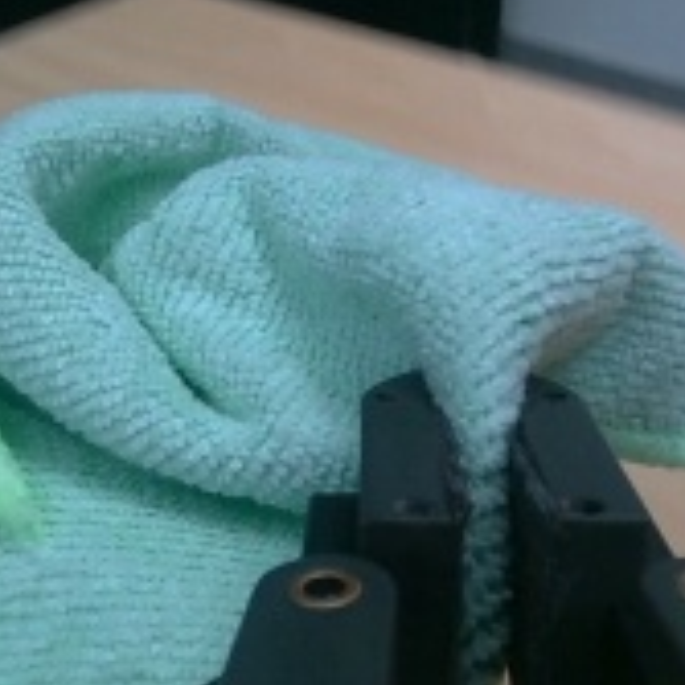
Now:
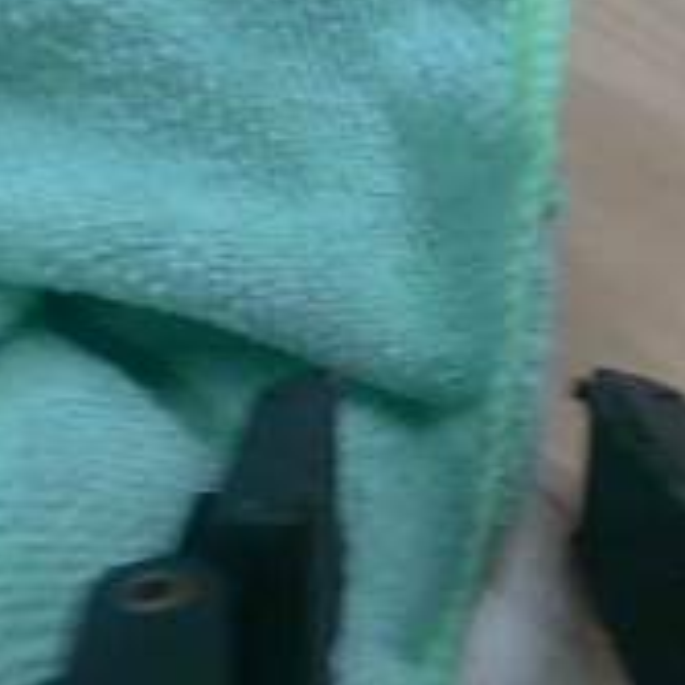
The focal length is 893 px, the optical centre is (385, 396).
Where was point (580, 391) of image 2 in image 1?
on the gripper
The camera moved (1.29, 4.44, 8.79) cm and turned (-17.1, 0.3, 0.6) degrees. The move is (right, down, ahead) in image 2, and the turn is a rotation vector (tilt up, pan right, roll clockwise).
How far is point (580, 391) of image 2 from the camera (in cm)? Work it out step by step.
Same point in image 1: it moves with the camera, so can't triangulate
Depth ~ 9.4 cm
